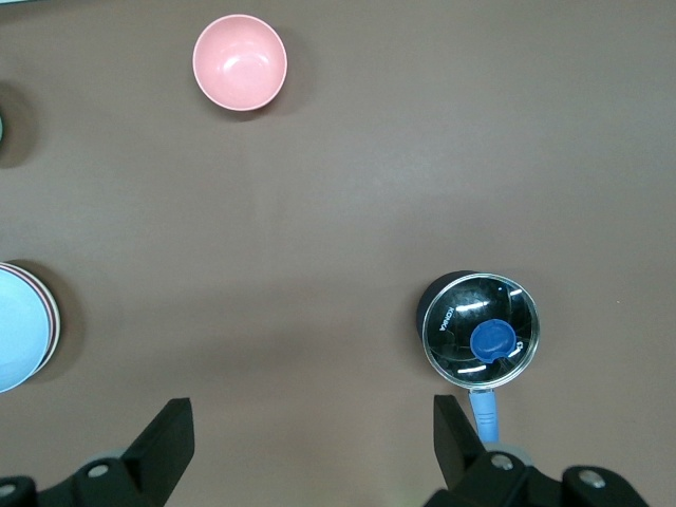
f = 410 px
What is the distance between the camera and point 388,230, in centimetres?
About 66.0 cm
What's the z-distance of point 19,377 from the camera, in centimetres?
About 63.3 cm
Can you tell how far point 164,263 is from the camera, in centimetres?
About 66.2 cm
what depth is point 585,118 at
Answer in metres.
About 0.643 m
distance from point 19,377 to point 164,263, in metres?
About 0.281 m
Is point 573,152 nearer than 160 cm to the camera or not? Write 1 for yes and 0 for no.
1
